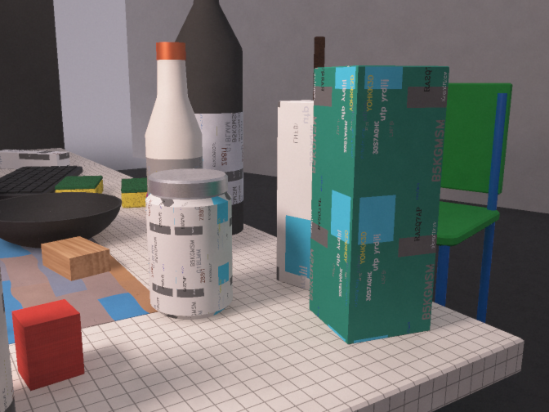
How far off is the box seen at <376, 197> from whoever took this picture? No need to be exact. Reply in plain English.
Approximately 39 cm.
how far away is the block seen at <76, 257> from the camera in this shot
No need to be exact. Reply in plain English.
Close to 53 cm.
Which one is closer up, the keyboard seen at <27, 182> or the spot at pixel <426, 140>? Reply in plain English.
The spot at pixel <426, 140> sits closer.
